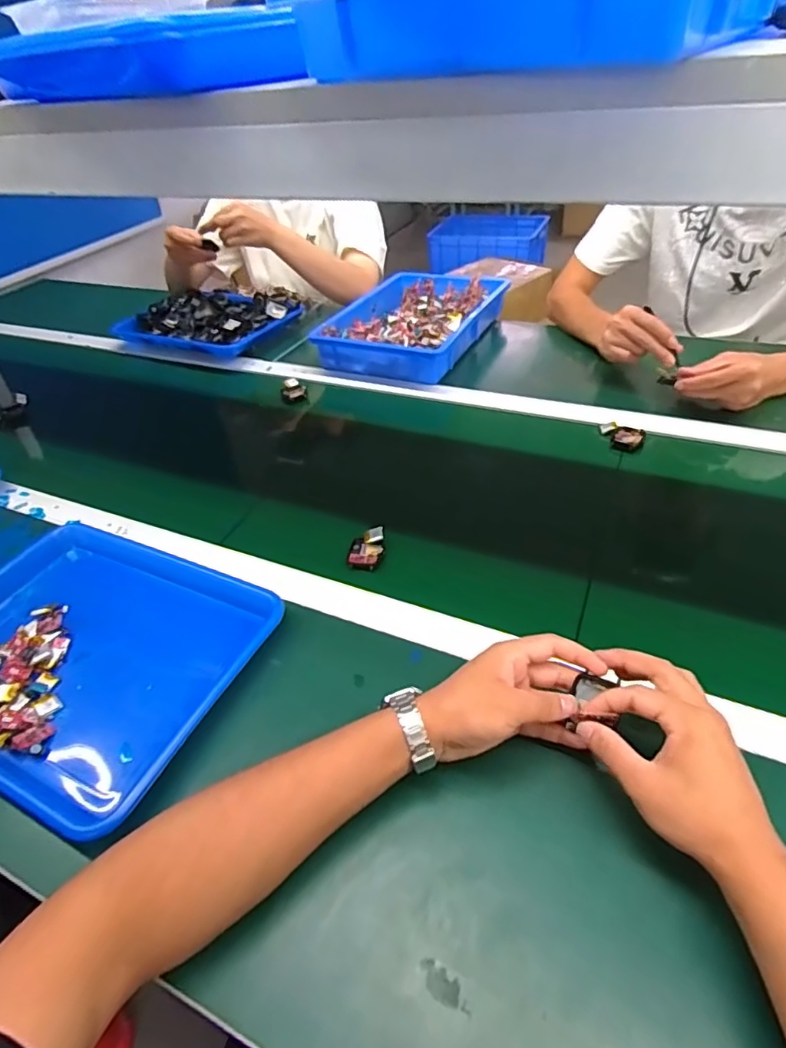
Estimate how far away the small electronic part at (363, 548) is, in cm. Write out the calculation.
Opposite edges: (370, 528), (370, 571)
Physical size ≈ 4.8 cm
Size in the image = 571 − 528 = 43 px
Focal length ≈ 560 px
Depth = focal length × physical size ÷ size in the image = 560 × 4.8 ÷ 43 = 62.5 cm
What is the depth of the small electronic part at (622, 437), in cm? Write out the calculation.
Opposite edges: (599, 431), (644, 443)
Physical size ≈ 6.4 cm
Size in the image = √((644 − 599)² + (443 − 431)²) = 47 px
Depth = focal length × physical size ÷ size in the image = 560 × 6.4 ÷ 47 = 76.3 cm
